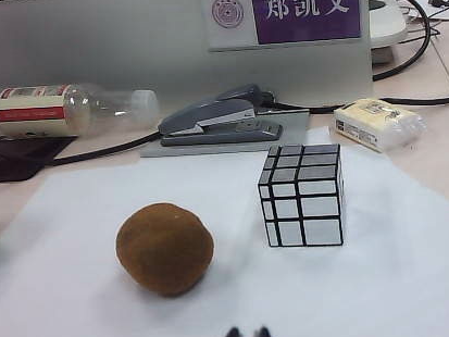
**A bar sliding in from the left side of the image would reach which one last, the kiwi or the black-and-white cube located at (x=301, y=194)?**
the black-and-white cube

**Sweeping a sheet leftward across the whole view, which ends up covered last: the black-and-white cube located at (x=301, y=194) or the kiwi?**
the kiwi

